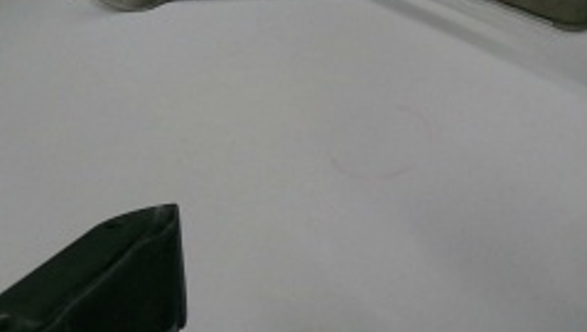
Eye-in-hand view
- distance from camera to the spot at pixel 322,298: 16.2 cm
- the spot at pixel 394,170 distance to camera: 18.9 cm
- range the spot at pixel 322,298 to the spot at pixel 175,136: 10.8 cm
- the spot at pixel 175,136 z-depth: 23.7 cm
